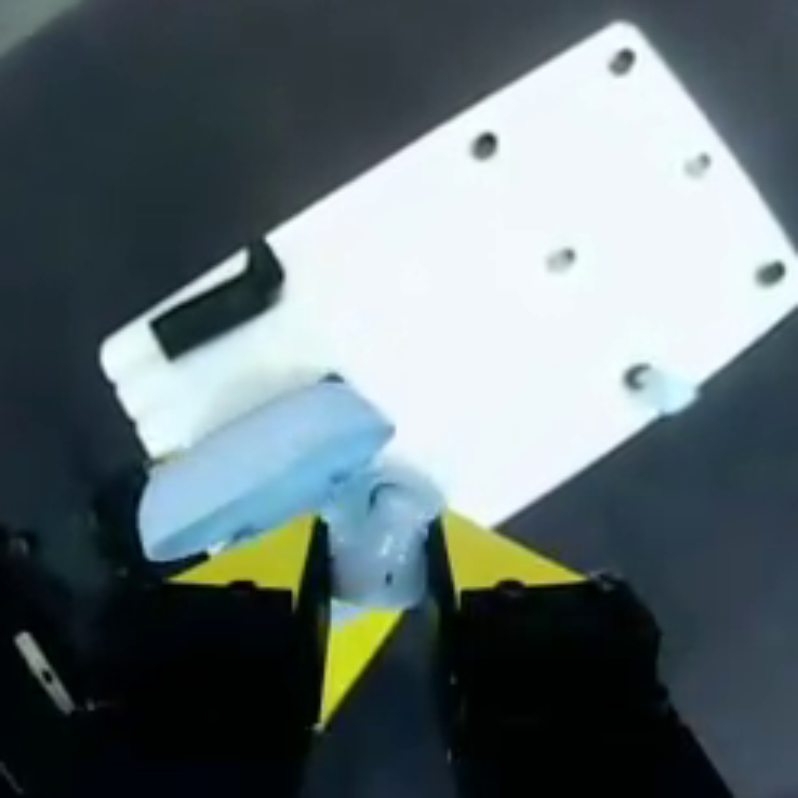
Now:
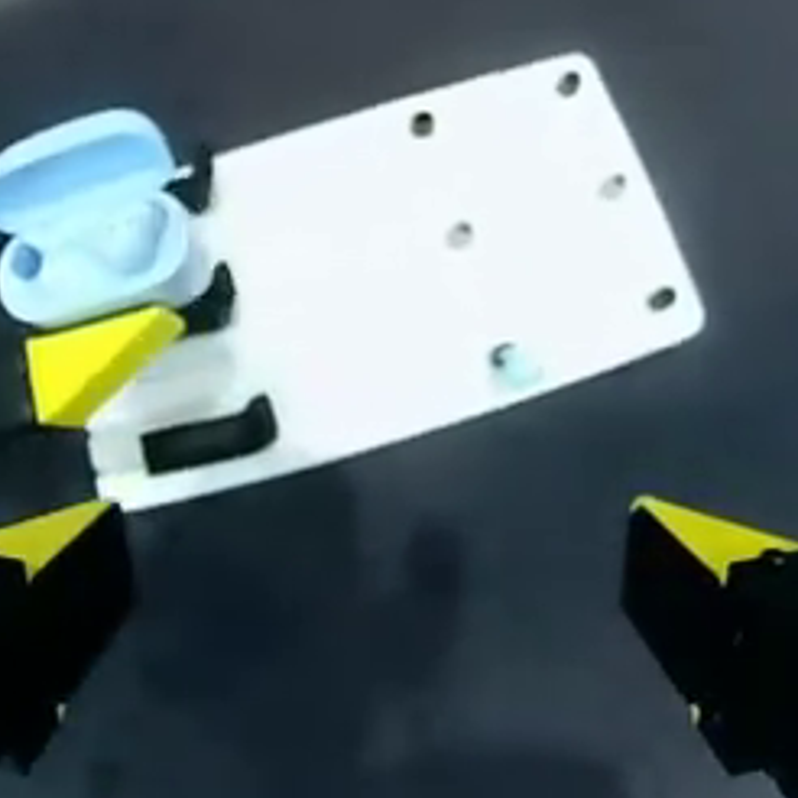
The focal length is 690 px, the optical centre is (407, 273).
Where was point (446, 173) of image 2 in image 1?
[524, 194]
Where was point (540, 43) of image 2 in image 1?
[572, 19]
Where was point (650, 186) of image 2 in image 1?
[731, 156]
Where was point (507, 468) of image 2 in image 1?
[665, 480]
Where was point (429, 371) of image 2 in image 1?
[570, 405]
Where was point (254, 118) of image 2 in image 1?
[296, 179]
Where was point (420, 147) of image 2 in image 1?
[488, 171]
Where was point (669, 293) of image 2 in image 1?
[778, 267]
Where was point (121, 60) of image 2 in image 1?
[115, 138]
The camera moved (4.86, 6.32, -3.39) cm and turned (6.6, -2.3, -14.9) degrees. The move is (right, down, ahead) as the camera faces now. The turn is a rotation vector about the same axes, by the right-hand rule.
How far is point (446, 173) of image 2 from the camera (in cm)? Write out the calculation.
Same point in image 1: (524, 194)
Lens distortion: small
Corrected for the turn = (524, 194) rotated by (-6.6, 2.3, 14.9) degrees = (558, 309)
Shift in y = 309 - 173 = 136 px
Pixels from centre = 309 - 273 = 36 px
Depth = (focal length * move down - pixels from centre * move ahead) / shift = (690 * 6.32 - 36 * (-3.39)) / 136 = (4360.8 - (-122.04)) / 136 = 4482.84 / 136 = 33.0 cm
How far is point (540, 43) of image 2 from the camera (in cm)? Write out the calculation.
Same point in image 1: (572, 19)
Lens distortion: too large to triangulate
Depth: about 35.7 cm
